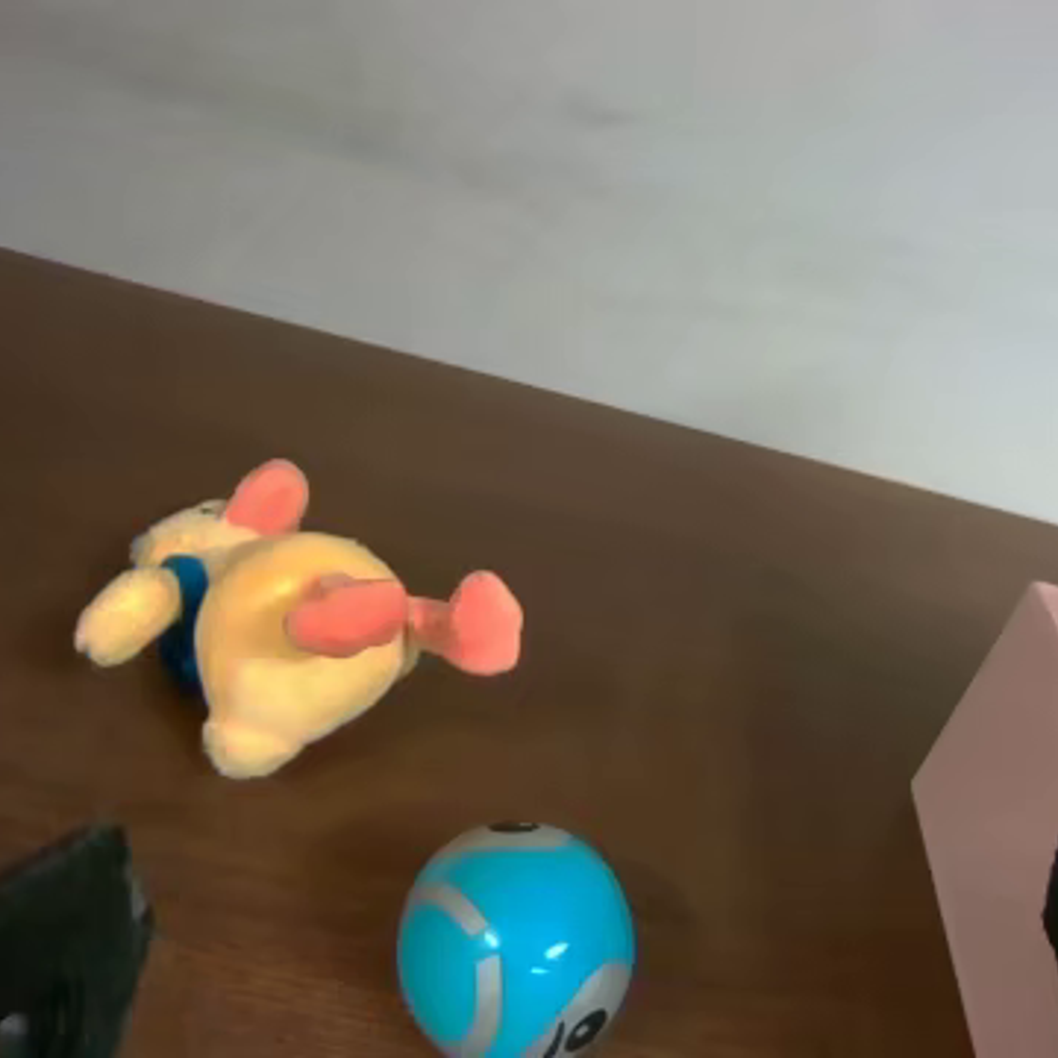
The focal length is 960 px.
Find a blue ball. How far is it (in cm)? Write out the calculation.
Location: (515, 921)
Opposite edges: (401, 940), (633, 940)
Size in the image = 633 − 401 = 232 px
Physical size ≈ 5.5 cm
Depth = focal length × physical size / size in the image = 960 × 5.5 / 232 = 22.8 cm
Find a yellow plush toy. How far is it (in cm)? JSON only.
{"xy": [286, 621], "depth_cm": 25.6}
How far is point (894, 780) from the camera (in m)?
0.378
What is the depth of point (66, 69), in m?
0.529
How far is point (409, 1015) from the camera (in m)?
0.248
